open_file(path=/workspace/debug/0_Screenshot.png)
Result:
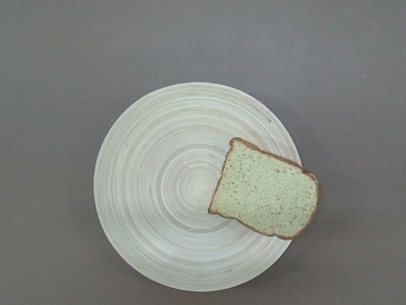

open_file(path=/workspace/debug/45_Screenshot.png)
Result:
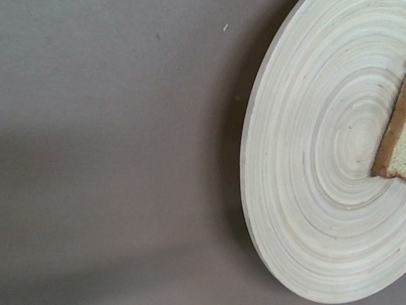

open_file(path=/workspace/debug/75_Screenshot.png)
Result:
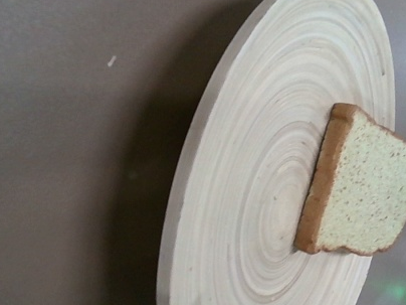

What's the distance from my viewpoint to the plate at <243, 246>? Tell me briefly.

It's roughly 23.6 cm from the lens.

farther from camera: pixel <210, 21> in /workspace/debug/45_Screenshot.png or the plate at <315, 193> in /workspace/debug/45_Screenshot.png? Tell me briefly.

Looks like the plate at <315, 193> in /workspace/debug/45_Screenshot.png.

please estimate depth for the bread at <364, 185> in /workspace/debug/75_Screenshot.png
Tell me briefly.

I'd say 30.6 cm.

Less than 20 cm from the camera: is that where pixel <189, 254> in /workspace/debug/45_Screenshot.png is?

no

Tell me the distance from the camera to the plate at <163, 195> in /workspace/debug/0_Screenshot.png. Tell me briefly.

About 58.6 cm.

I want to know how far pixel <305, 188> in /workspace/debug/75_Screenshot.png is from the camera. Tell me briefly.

The depth is 29.3 cm.

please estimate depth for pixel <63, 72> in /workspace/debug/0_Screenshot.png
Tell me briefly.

Maybe 59.7 cm.

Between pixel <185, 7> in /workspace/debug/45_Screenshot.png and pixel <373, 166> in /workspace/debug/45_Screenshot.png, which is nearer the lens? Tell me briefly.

Pixel <185, 7> in /workspace/debug/45_Screenshot.png is nearer the lens.

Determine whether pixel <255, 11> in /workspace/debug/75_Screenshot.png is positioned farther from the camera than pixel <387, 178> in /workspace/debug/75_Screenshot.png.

no

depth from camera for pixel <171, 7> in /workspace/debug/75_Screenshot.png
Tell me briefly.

Estimated at 18.5 cm.

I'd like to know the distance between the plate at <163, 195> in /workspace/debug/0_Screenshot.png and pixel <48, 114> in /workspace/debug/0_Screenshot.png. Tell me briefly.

About 20.8 cm.

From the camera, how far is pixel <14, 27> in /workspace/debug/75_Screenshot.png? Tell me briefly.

Somewhere near 13.5 cm.

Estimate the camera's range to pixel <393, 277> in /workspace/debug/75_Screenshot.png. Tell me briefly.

Estimated at 68.3 cm.

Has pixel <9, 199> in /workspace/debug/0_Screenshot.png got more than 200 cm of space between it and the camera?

no

